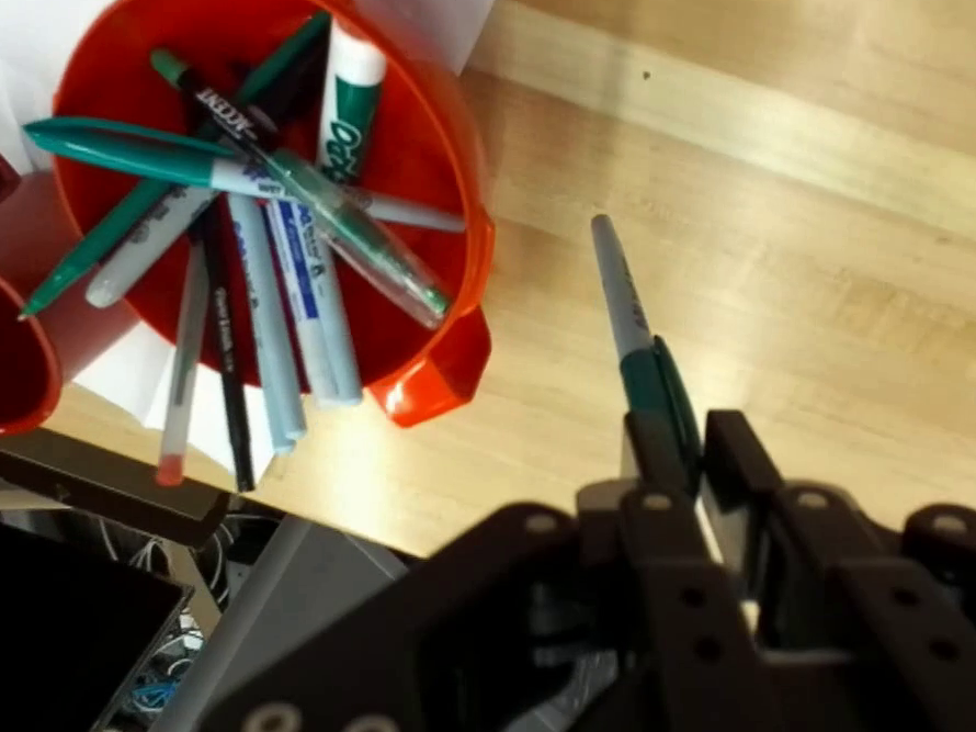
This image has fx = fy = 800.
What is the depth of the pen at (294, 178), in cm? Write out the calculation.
Real size ≈ 12.6 cm
Opposite edges: (155, 50), (444, 316)
Size in pixels = √((444 − 155)² + (316 − 50)²) = 393 px
Depth = focal length × real size / size in pixels = 800 × 12.6 / 393 = 25.6 cm
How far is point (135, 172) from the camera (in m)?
0.257
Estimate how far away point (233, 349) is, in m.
0.281
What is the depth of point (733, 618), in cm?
9.2
